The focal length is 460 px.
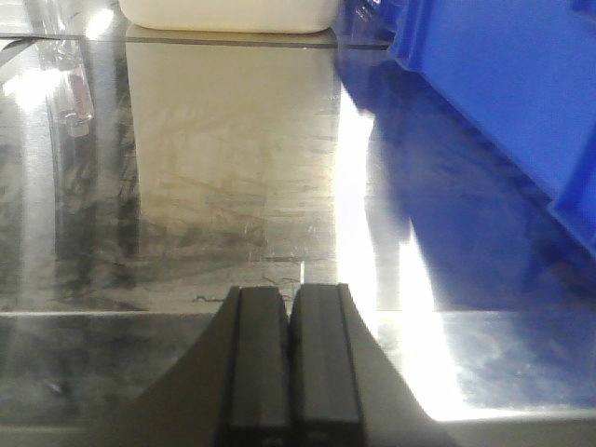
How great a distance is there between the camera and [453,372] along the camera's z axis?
0.151m

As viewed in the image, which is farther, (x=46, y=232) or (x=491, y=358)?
(x=46, y=232)

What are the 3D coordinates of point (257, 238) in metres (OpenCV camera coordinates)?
(-0.015, 0.017, 0.212)

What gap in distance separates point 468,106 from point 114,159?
235mm

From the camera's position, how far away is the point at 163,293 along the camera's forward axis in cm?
17.7

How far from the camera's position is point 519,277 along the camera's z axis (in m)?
0.195

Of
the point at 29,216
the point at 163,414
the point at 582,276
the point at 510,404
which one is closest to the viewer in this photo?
the point at 163,414

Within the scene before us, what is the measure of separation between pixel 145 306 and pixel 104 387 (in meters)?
0.035

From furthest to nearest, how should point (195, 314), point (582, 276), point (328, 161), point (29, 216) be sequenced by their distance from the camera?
point (328, 161)
point (29, 216)
point (582, 276)
point (195, 314)

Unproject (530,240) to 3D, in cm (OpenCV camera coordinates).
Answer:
(11.2, 1.8, 21.7)

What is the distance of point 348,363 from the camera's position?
8.1cm

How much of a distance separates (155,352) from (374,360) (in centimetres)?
9.4

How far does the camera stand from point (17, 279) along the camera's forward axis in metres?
0.182

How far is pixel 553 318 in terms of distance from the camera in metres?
0.175

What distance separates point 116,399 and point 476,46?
0.934 feet

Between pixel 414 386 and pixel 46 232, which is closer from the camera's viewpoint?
pixel 414 386

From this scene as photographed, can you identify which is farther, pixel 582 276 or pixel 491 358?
pixel 582 276

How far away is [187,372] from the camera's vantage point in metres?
0.078

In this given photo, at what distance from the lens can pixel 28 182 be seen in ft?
0.800

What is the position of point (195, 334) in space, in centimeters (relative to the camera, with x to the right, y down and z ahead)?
(-3.3, 4.6, 16.1)

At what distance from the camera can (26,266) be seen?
0.621 ft

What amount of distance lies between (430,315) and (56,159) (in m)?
0.218

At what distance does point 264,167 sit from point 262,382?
20.1 centimetres
